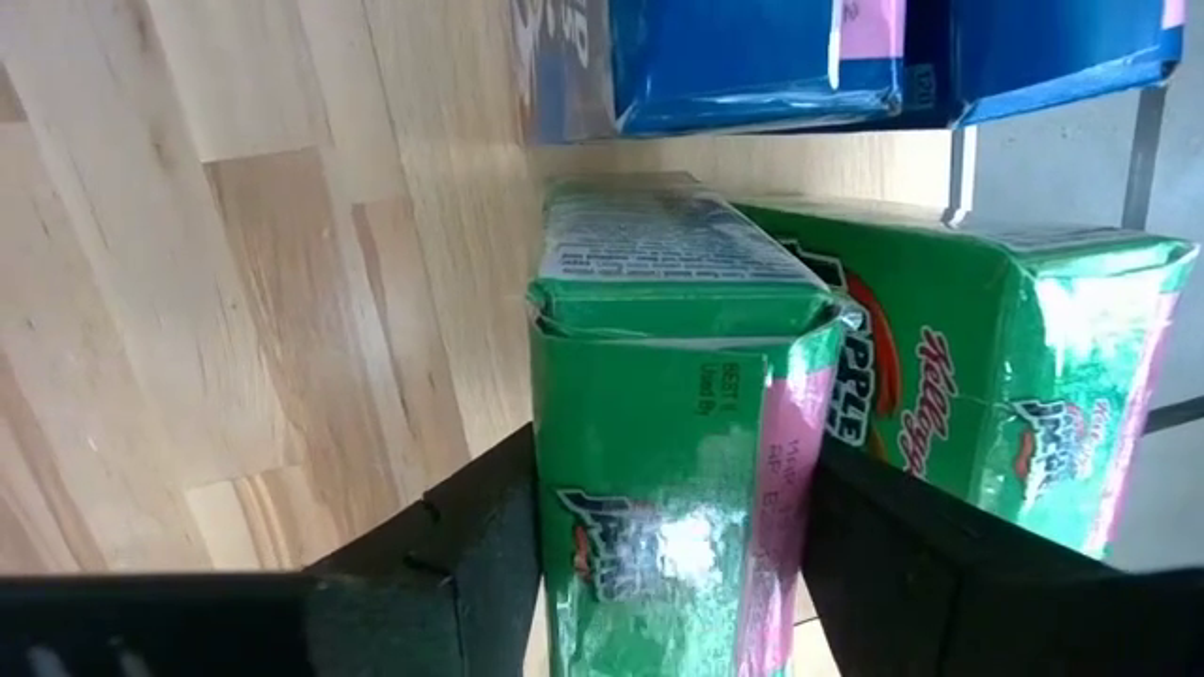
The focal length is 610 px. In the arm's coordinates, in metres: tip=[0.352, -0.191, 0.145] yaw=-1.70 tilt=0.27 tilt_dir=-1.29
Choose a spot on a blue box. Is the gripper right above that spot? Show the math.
Blue box: at (636, 66)
Spot straight below the gripper: (671, 445)
Gap right in the picture ≈ -0.012 m
Gap up in the picture ≈ 0.060 m
Picture right, in the arm's axes = (cos(yaw), sin(yaw)) = (cos(-1.70), sin(-1.70)) = (-0.129, -0.992)
Picture up, in the arm's axes = (-sin(yaw), cos(yaw)) = (0.992, -0.129)
Move = gap right × picture right + gap up × picture up = -0.012 × (-0.129, -0.992) + 0.060 × (0.992, -0.129) = (0.061, 0.004) m
Goal = tip + move = (0.352, -0.191) + (0.061, 0.004) = (0.413, -0.187) m
Length of the move = √(0.061² + 0.004²) = 0.061 m
Lined up (within 0.02 m)? 0.061 ≥ 0.02, so no
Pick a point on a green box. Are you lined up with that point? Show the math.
Green box: at (687, 330)
Spot straight below the gripper: (671, 445)
Gap right in the picture ≈ -0.009 m, after correcting for the viewing angle (in raw pixels, the point is right of the landing spot)
Gap up in the picture ≈ 0.028 m
Picture right, in the arm's axes = (cos(yaw), sin(yaw)) = (cos(-1.70), sin(-1.70)) = (-0.129, -0.992)
Picture up, in the arm's axes = (-sin(yaw), cos(yaw)) = (0.992, -0.129)
Move = gap right × picture right + gap up × picture up = -0.009 × (-0.129, -0.992) + 0.028 × (0.992, -0.129) = (0.029, 0.005) m
Goal = tip + move = (0.352, -0.191) + (0.029, 0.005) = (0.381, -0.186) m
Length of the move = √(0.029² + 0.005²) = 0.029 m
Lined up (within 0.02 m)? 0.029 ≥ 0.02, so no
